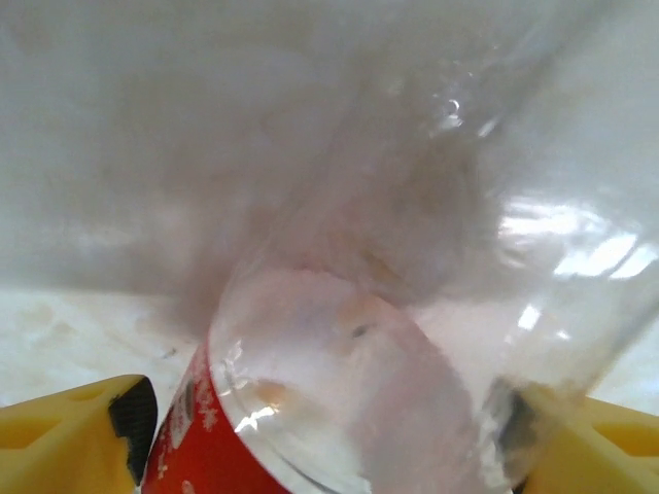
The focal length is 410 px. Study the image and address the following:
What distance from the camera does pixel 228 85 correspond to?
8.6 cm

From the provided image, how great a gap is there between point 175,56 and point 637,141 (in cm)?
10.3

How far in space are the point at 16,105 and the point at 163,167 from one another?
0.034 metres

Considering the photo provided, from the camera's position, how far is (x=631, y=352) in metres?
0.120

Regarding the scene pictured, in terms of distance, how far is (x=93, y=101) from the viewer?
88 millimetres

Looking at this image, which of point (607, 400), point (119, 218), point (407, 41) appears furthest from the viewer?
point (607, 400)

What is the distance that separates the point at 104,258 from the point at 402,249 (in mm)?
79

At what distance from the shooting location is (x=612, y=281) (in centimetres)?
10.8

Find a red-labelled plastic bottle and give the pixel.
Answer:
(197, 432)

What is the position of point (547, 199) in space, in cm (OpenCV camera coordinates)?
(5.4, -1.2, 9.7)

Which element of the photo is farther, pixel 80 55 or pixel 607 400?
pixel 607 400

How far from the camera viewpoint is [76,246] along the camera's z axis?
0.350 ft

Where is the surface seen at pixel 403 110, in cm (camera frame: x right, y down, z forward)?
(1.7, -3.0, 8.8)

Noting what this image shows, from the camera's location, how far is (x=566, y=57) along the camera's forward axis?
8.2 cm

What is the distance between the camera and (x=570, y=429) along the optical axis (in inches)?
2.66

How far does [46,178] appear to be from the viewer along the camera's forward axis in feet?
0.320

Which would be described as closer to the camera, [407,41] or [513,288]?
[407,41]
